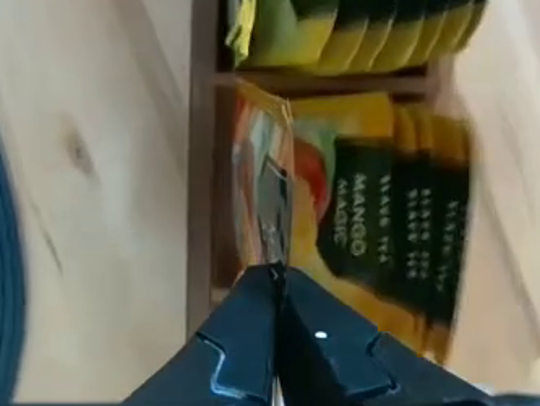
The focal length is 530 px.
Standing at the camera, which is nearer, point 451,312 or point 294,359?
point 294,359

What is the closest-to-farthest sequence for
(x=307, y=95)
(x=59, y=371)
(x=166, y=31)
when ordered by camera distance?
(x=307, y=95) → (x=166, y=31) → (x=59, y=371)

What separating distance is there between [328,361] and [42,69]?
0.18 m

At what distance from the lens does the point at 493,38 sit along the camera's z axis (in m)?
0.21

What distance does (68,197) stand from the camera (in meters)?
0.21

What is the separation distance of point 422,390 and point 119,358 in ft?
0.62

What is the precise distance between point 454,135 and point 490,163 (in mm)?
93

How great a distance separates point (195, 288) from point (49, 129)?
0.09m

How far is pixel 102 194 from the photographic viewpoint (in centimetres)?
21.2

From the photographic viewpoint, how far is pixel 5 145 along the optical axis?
0.21m

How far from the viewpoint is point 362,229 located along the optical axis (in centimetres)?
15.0

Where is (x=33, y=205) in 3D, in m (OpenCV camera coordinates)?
(-0.098, 0.001, 0.212)

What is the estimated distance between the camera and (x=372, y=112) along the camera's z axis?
0.477ft

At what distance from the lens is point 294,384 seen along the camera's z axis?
0.288ft

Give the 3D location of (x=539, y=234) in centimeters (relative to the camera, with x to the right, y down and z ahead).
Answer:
(10.8, 1.3, 22.0)

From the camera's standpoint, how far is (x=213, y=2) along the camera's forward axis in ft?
0.66

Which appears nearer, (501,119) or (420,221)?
(420,221)

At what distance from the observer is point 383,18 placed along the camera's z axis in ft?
0.42

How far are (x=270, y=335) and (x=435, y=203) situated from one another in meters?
0.07

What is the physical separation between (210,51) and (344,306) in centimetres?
14.5

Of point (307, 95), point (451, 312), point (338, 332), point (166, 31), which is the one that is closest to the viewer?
point (338, 332)

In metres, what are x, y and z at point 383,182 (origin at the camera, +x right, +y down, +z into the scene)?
(0.030, -0.005, 0.144)
